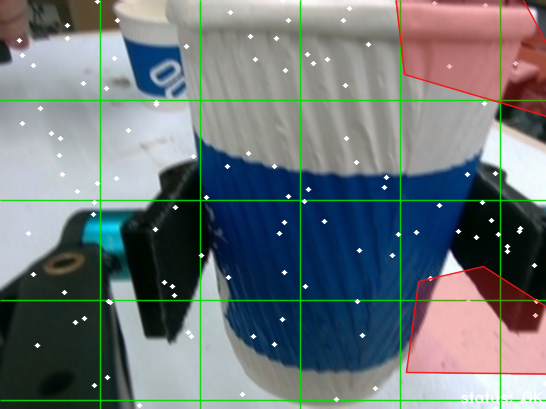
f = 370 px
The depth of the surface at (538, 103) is 141 cm.
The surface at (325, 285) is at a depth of 7 cm.
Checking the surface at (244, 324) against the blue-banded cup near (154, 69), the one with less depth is the surface at (244, 324).
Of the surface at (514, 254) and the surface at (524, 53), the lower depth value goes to the surface at (514, 254).
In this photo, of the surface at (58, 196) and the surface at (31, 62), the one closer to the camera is the surface at (58, 196).
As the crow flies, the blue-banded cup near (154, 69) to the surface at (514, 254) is 36 cm.
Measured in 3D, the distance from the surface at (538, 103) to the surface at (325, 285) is 176 cm.
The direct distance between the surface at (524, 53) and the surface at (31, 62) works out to 248 cm.
